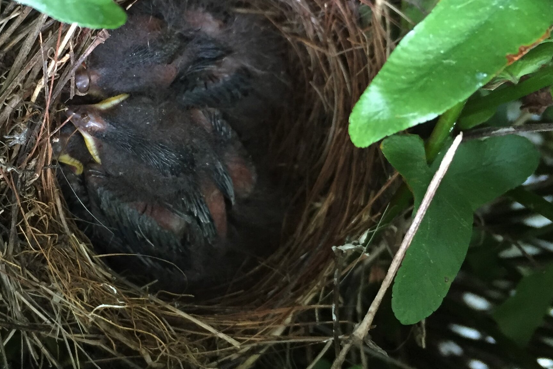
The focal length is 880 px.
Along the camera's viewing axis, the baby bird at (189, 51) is 24.9 centimeters out.
